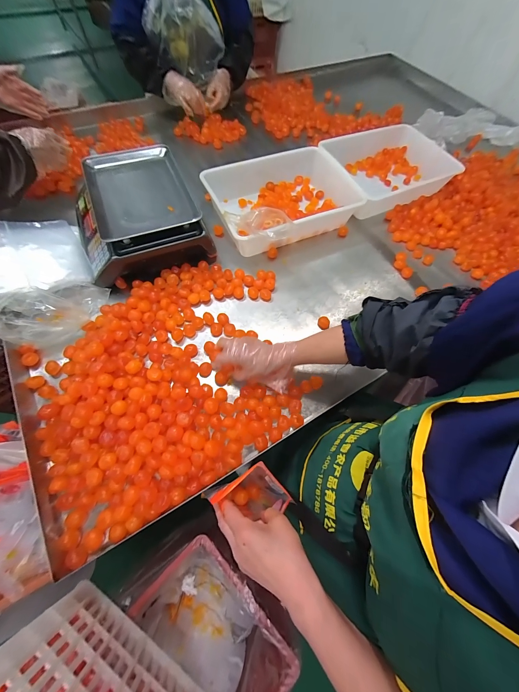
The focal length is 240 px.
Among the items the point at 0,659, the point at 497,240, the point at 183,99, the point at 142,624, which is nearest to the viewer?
the point at 0,659

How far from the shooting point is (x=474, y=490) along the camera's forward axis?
18.2cm

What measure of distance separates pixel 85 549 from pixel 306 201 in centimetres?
104.5

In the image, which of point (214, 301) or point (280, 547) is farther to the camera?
point (214, 301)

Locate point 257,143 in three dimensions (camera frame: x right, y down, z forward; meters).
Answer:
(-0.007, -0.808, 0.967)

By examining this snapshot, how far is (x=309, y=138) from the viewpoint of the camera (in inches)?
39.06

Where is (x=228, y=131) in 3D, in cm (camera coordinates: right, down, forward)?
(-12.0, -82.6, 93.4)

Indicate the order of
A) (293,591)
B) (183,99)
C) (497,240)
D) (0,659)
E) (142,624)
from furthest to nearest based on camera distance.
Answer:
(183,99), (497,240), (142,624), (0,659), (293,591)

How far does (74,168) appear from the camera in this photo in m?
0.79

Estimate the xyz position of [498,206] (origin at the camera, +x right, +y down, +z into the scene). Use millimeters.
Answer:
(807, -471, 817)

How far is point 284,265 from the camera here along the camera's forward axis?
2.348 feet

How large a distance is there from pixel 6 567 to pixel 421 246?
1.29 metres

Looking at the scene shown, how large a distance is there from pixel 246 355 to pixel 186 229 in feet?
1.20

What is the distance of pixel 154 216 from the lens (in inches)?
23.21

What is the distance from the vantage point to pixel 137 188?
61.0cm

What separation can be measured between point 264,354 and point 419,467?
1.078 ft

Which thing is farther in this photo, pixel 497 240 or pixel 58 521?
pixel 497 240

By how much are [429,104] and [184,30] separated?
3.564ft

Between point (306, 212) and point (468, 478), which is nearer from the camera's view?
point (468, 478)

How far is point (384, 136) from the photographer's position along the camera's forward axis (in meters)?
0.87

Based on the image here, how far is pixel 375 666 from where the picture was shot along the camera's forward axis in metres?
0.24

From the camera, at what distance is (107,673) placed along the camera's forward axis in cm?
37.4

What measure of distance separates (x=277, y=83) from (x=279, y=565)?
5.332 feet
